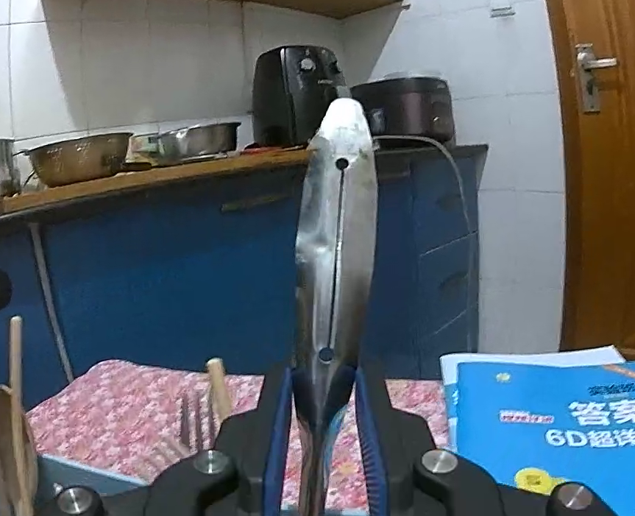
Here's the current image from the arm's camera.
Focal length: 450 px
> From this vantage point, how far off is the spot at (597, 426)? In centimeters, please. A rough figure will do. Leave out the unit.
28
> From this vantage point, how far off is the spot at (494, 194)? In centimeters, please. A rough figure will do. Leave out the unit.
135
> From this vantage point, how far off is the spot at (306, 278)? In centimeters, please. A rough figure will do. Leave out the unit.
13
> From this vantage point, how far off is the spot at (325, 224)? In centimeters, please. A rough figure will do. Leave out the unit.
13
